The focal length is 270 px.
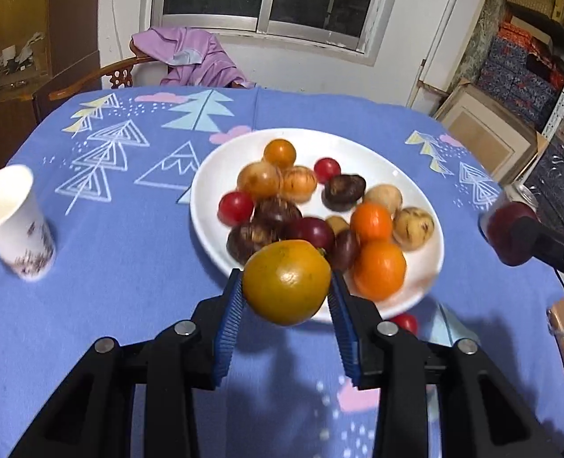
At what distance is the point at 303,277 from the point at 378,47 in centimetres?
144.0

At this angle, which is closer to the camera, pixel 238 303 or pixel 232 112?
pixel 238 303

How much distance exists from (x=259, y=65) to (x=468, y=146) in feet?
3.648

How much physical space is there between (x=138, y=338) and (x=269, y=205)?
15.8 cm

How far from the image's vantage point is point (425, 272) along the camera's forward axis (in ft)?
0.732

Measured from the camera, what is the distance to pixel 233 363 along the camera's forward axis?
177mm

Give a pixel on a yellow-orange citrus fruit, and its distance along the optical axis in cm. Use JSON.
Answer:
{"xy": [286, 282], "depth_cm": 10.3}

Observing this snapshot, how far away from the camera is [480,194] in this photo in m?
0.396

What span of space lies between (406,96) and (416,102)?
0.072 m

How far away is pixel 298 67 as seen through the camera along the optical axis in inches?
45.56

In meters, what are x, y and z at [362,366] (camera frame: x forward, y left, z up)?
(0.068, -0.022, -0.039)

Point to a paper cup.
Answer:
(12, 224)

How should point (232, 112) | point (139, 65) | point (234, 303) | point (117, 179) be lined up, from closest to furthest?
point (234, 303)
point (117, 179)
point (232, 112)
point (139, 65)

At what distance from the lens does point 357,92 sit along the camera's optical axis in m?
1.276

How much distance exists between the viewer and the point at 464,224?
336 millimetres

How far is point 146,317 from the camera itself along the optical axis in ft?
0.603

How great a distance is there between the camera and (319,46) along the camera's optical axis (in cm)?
111.1

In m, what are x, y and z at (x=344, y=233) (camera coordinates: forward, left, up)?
(0.209, -0.048, -0.004)

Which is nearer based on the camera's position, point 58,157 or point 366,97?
point 58,157
